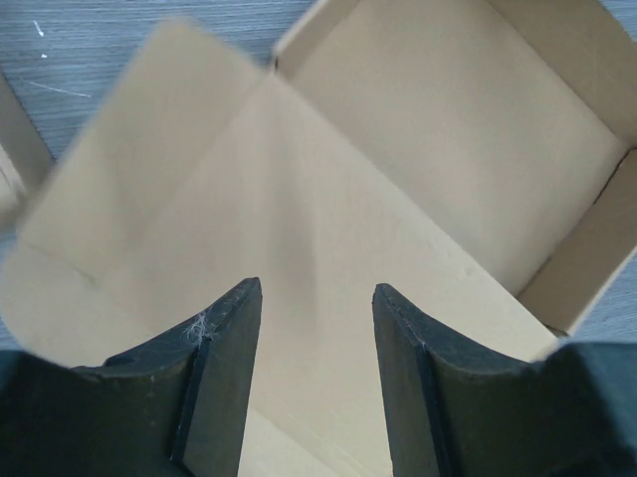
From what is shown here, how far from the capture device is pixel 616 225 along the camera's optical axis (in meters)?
0.291

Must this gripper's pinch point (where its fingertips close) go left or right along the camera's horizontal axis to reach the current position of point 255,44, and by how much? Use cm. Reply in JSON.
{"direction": "left", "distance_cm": 4.3}

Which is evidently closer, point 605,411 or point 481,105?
point 605,411

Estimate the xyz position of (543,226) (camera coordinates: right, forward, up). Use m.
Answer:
(0.188, 0.322, 0.012)

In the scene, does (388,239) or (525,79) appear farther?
(525,79)

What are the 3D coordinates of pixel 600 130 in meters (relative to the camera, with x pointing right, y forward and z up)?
(0.242, 0.331, 0.095)

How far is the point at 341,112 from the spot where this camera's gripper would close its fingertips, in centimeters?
18.0

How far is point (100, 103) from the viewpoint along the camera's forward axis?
258mm

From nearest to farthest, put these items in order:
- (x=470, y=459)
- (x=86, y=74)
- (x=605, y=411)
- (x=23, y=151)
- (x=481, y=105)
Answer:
1. (x=605, y=411)
2. (x=470, y=459)
3. (x=23, y=151)
4. (x=86, y=74)
5. (x=481, y=105)

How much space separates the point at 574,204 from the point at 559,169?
0.033m

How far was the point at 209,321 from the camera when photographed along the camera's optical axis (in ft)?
0.329

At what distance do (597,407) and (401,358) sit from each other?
65mm

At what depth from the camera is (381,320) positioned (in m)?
0.126

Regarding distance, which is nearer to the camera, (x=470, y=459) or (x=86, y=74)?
(x=470, y=459)

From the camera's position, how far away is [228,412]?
9.8 cm

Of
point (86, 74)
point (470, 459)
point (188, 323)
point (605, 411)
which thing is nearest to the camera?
point (605, 411)

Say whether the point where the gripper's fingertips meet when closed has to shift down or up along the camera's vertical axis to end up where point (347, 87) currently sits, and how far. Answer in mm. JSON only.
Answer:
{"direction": "up", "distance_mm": 131}

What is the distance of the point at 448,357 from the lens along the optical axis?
0.075 metres

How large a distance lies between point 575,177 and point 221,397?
34.9 cm

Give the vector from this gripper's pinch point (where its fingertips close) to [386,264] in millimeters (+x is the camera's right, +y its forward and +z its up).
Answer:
(43, 86, 2)

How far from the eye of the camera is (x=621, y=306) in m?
0.339

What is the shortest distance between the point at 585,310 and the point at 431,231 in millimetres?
122

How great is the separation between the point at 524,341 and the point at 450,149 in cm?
15.1

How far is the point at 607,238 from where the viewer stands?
289mm

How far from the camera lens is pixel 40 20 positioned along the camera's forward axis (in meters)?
0.250

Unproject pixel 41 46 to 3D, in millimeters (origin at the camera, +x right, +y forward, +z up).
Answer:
(-181, 251, 127)

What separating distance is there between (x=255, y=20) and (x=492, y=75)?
19.0 cm
